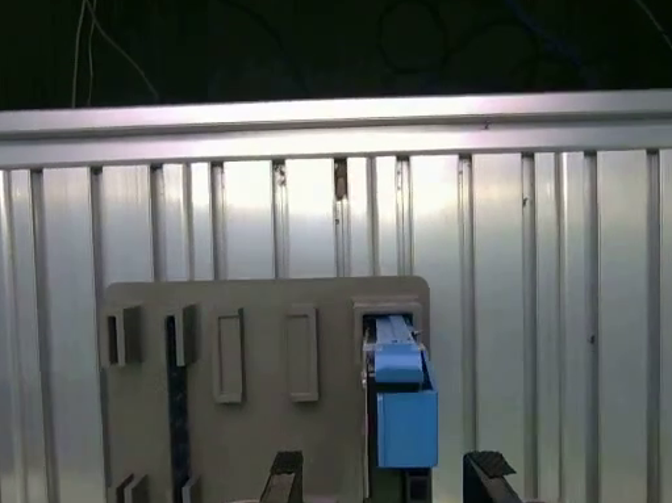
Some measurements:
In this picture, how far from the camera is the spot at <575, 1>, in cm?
112.2cm.
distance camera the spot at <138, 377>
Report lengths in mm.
337mm.
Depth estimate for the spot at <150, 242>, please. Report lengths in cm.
34.4cm.
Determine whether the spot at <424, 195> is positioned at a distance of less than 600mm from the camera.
Yes.
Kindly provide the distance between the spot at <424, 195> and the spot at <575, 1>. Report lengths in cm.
104.1cm.
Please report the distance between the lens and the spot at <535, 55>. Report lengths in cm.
112.5cm.
